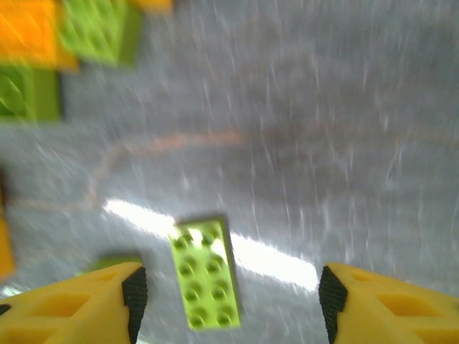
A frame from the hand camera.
Prompt: In the camera image, which side of the orange brick at x=29, y=21, left or right, is the one farther from the gripper?
Response: left

Prompt: In Hebrew reading order, which of the orange brick at x=29, y=21 or the long lime green brick at x=199, y=243 would be read last?
Response: the orange brick

Prompt: Suppose the wrist-camera picture is spun 180 degrees. Of the long lime green brick at x=199, y=243 or the orange brick at x=29, y=21, which ends up closer to the image's top?
Response: the long lime green brick

